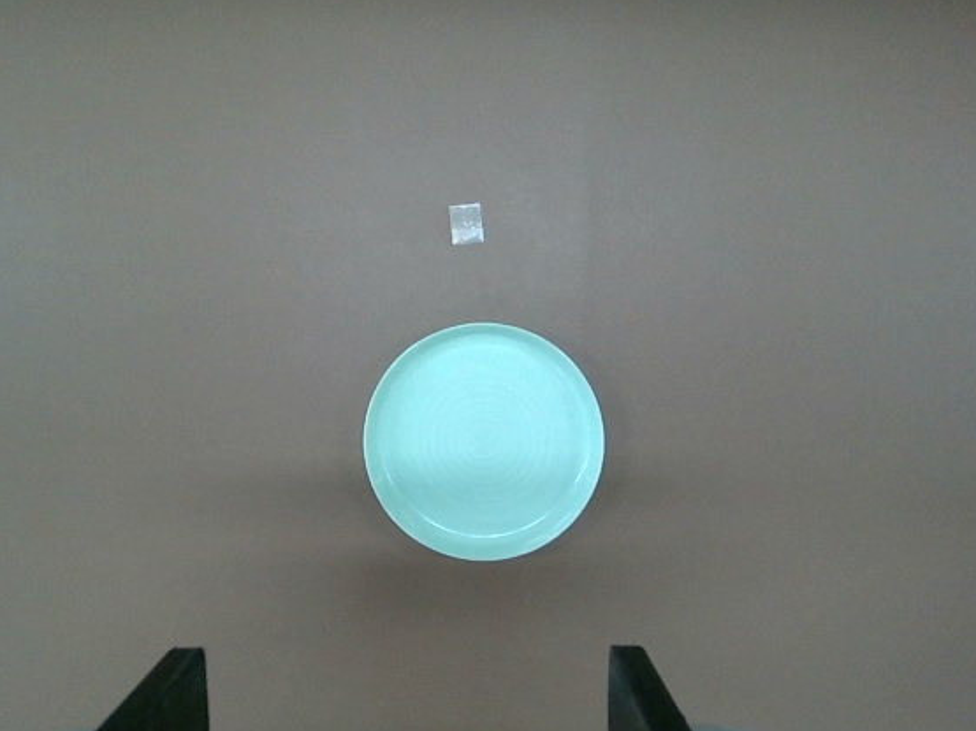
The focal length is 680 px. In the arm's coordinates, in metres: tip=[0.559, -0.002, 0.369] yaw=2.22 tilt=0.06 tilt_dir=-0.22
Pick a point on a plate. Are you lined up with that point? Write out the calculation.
Plate: at (484, 422)
Spot straight below the gripper: (462, 423)
Gap right in the image ≈ 0.018 m
Gap up in the image ≈ 0.000 m
Image right, in the arm's axes = (cos(yaw), sin(yaw)) = (cos(2.22), sin(2.22)) = (-0.605, 0.797)
Image up, in the arm's axes = (-sin(yaw), cos(yaw)) = (-0.797, -0.605)
Move = gap right · image right + gap up · image up = 0.018 · (-0.605, 0.797) + 0.000 · (-0.797, -0.605) = (-0.011, 0.014) m
New position = tip + move = (0.559, -0.002) + (-0.011, 0.014) = (0.548, 0.012) m
Distance to move = √((-0.011)² + 0.014²) = 0.018 m
Lined up (within 0.02 m)? 0.018 < 0.02, so yes
